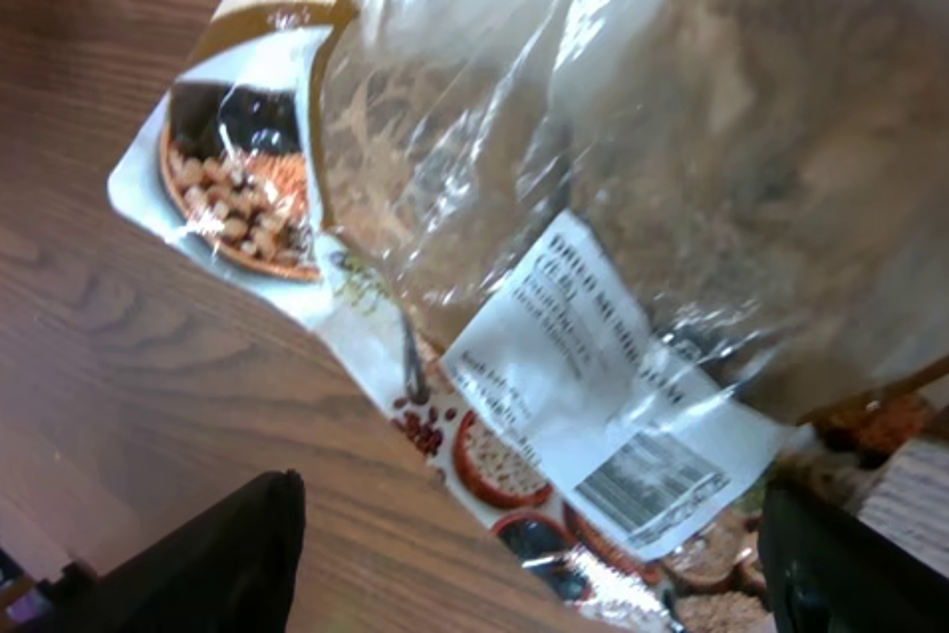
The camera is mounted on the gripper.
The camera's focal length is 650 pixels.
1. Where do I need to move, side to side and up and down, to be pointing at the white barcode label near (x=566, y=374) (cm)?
right 0.5, up 1.6
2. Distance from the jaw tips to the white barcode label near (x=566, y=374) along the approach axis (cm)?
1.2
